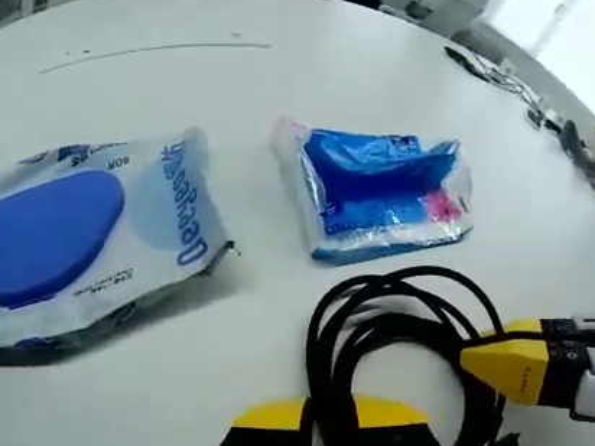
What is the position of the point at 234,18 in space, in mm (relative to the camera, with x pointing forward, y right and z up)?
(411, -106, 339)

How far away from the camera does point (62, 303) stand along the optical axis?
0.105 meters

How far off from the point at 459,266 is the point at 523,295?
2.86 inches

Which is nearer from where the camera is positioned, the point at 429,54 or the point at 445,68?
the point at 445,68

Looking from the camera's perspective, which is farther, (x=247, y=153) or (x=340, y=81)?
(x=340, y=81)

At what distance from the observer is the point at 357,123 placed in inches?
10.42

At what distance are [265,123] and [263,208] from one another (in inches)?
3.46

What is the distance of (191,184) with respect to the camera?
14.4 cm

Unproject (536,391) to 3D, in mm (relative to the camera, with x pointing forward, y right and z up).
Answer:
(88, 106, -71)

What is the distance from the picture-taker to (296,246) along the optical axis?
16.5cm

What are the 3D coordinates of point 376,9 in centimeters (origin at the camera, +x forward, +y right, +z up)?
(176.7, 51.9, 157.7)

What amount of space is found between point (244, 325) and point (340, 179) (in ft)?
0.313

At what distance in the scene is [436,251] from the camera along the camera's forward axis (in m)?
0.191

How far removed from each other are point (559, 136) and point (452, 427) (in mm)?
918

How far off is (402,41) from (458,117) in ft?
1.159

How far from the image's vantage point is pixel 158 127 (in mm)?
201

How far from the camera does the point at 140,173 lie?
159mm

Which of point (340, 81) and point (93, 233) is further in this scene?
point (340, 81)

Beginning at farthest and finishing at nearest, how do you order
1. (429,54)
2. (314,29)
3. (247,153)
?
1. (429,54)
2. (314,29)
3. (247,153)

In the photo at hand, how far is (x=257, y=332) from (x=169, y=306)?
0.043m

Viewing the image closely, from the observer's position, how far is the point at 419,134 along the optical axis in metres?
0.288

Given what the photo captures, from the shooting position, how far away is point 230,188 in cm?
18.0

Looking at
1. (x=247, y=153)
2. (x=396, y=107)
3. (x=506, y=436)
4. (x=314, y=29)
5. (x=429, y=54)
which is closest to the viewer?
(x=506, y=436)
